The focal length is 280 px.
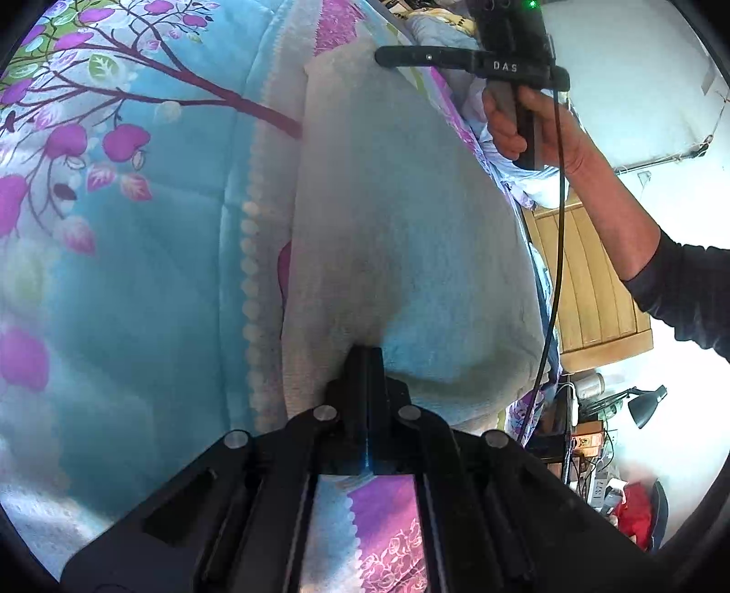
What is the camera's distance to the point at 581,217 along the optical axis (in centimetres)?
89.0

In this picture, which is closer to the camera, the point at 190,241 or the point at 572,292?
the point at 190,241

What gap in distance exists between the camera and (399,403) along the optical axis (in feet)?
0.283

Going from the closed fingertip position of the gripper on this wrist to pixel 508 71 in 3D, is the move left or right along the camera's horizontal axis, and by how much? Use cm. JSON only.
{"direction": "right", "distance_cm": 12.3}

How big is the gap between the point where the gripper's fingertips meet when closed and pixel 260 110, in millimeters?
156

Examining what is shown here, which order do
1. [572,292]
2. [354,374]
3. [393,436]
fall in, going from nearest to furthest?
[393,436] < [354,374] < [572,292]

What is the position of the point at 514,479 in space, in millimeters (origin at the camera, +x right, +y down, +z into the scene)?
(35, 43, 47)

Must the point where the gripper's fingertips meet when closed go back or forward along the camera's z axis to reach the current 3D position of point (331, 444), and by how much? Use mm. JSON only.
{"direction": "back", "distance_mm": 61}

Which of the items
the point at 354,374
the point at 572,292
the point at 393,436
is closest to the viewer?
the point at 393,436

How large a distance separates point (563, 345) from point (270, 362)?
1.181 metres

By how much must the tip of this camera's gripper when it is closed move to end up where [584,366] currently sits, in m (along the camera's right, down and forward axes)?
(0.886, 0.258, 0.695)

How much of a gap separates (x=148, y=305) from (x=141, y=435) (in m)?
0.047

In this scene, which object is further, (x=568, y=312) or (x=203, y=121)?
(x=568, y=312)

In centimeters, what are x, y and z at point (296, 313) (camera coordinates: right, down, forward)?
(-2.8, 0.9, 11.8)

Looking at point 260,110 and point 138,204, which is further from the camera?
point 260,110

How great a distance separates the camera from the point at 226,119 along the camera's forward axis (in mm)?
117

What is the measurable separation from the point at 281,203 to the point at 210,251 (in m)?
0.047

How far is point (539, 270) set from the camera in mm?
953

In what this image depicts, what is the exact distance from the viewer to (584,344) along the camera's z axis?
33.19 inches

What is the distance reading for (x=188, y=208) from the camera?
10.0 centimetres

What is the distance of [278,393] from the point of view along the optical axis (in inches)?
4.34

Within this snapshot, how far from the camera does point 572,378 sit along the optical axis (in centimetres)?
85.7

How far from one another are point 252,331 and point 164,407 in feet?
0.159

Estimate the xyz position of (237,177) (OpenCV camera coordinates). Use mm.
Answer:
(-59, -55, 118)

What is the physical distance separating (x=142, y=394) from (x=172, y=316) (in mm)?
32

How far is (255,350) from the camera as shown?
0.109 meters

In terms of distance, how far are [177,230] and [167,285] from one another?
0.93 inches
